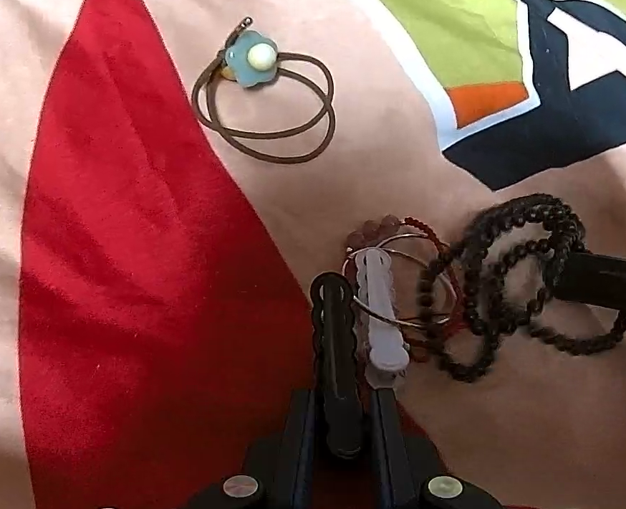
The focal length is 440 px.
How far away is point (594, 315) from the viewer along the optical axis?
152 millimetres

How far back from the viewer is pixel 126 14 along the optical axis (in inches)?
6.53

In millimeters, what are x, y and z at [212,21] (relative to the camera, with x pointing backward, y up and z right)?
(-181, 108, -48)

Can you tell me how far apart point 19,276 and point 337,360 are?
10.9 centimetres

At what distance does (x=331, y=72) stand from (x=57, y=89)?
12.2cm

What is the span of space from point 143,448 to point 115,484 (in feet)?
0.044

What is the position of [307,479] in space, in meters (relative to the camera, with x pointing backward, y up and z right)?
(-0.082, -0.046, -0.002)

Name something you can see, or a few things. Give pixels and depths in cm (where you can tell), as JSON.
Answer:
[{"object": "blue flower", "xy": [256, 60], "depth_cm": 16.7}, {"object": "thin metal bangle", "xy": [403, 254]}, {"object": "long dark bead strand", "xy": [506, 264]}]

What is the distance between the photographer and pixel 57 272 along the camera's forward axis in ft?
0.432

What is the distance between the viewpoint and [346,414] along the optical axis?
0.109m

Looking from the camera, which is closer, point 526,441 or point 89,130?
point 526,441

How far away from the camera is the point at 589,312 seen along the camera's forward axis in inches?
6.02

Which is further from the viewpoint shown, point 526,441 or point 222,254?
point 222,254

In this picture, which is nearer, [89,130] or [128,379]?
[128,379]

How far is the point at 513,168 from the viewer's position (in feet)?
0.658

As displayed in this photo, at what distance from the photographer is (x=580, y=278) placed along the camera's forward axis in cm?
14.1

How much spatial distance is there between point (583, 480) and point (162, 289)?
0.485 feet

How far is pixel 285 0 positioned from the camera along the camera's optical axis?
191 millimetres
